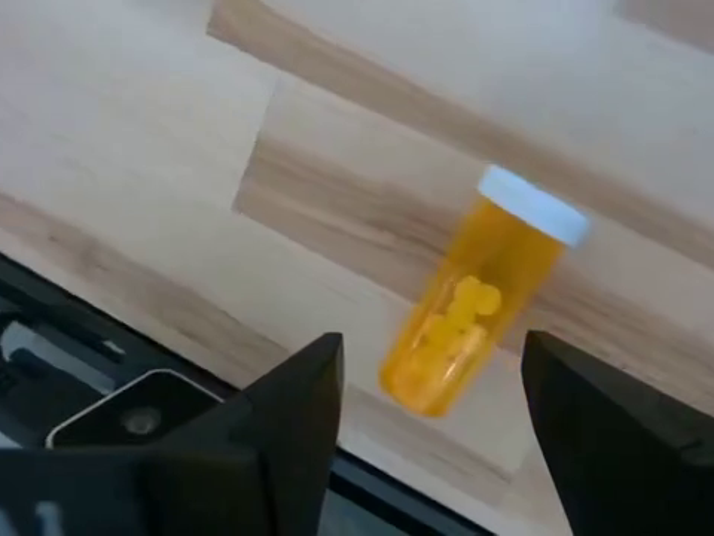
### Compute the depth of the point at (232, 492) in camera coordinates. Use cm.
5.3cm

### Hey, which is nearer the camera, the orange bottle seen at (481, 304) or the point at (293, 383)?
the point at (293, 383)

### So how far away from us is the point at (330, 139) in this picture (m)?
0.131m

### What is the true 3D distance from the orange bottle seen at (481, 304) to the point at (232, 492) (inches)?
3.0in

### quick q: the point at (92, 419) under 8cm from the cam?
nope

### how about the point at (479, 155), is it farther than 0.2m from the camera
nope

